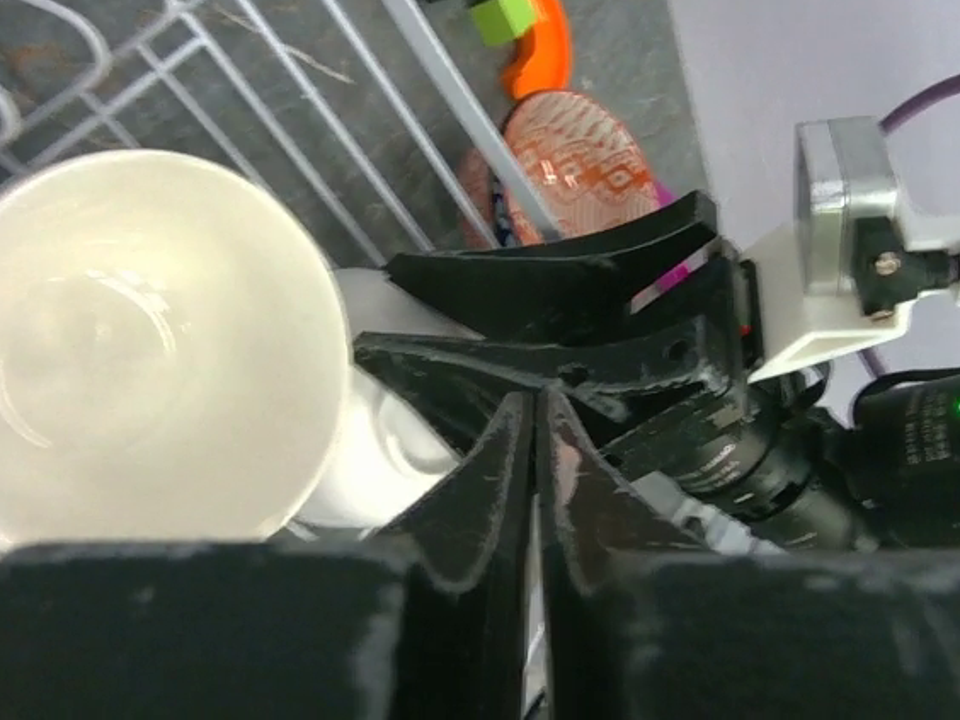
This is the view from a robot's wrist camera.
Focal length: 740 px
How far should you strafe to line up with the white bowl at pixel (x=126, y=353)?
About 13.3 centimetres to the left.

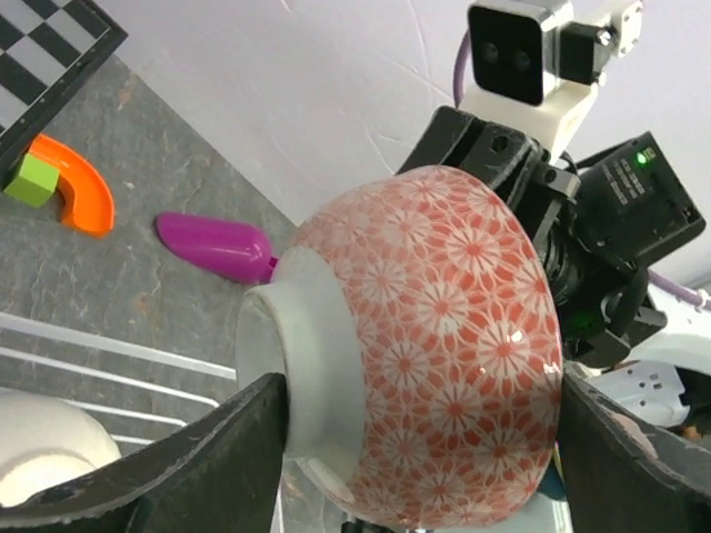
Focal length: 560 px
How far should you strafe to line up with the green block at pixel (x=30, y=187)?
About 29.0 centimetres to the left.

